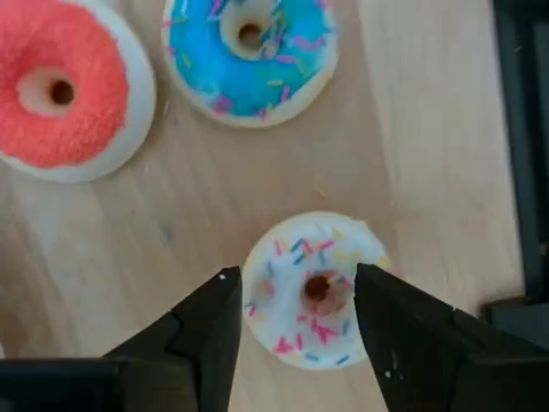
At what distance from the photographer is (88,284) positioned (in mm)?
117

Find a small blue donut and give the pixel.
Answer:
[249,47]

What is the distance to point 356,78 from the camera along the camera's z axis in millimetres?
119

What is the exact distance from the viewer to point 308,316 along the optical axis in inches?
4.48

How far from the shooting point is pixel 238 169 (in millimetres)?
118

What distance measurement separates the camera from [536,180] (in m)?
0.13

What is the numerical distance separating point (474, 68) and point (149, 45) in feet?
0.34

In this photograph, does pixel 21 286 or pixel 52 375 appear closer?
pixel 52 375

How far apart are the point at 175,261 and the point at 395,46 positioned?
9.9 centimetres

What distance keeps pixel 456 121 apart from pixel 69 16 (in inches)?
4.64

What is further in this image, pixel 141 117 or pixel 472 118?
pixel 472 118

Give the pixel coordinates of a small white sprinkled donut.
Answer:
(315, 302)

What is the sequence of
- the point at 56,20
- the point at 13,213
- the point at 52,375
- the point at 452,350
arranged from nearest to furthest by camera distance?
the point at 52,375 → the point at 452,350 → the point at 56,20 → the point at 13,213

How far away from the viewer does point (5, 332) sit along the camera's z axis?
4.54 inches

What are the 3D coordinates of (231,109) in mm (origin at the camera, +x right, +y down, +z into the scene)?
(-12, -27, 102)

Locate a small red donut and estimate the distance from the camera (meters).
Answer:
[42,85], 0.097 meters

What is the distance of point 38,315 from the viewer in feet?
0.38

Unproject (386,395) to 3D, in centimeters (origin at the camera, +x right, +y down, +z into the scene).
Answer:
(2.6, 4.4, 8.6)

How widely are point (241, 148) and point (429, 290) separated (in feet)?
0.27

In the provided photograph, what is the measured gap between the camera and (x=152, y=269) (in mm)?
119
